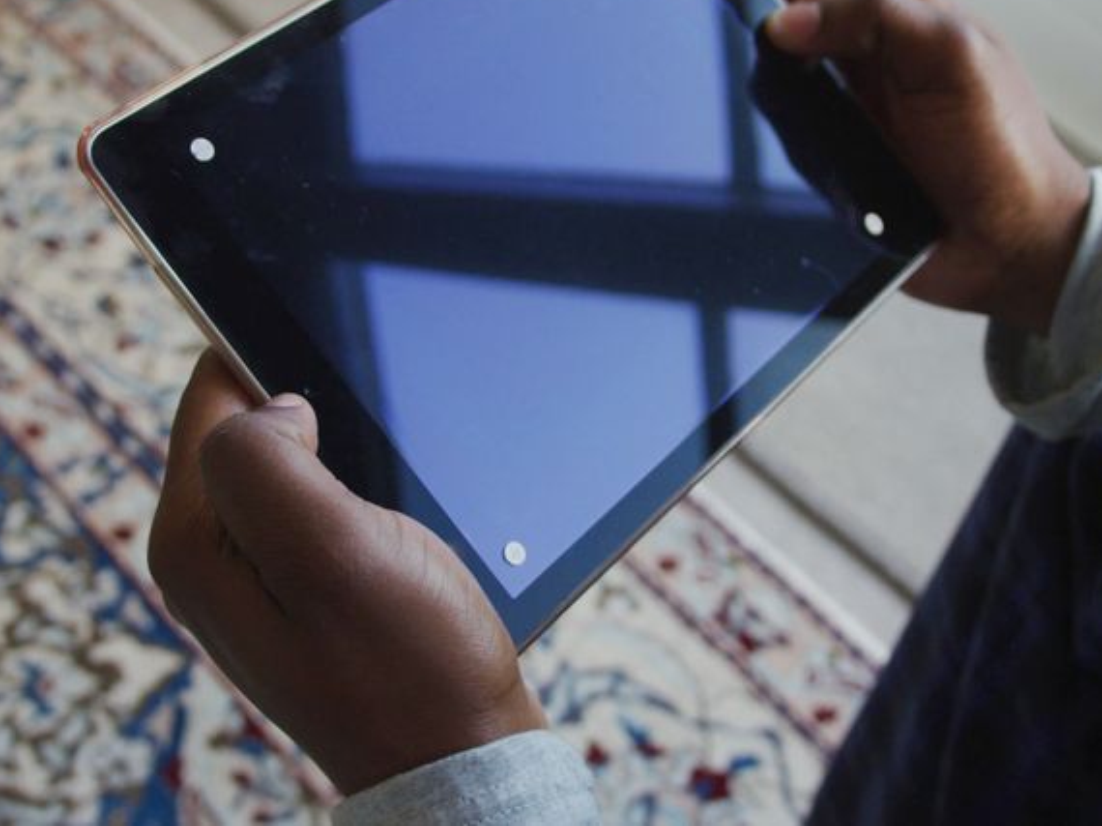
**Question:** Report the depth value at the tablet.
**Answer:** Roughly 0.645 m from the viewpoint.

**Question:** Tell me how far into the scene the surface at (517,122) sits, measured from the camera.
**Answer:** Roughly 0.654 m.

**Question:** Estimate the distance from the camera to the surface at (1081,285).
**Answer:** Somewhere near 0.715 m.

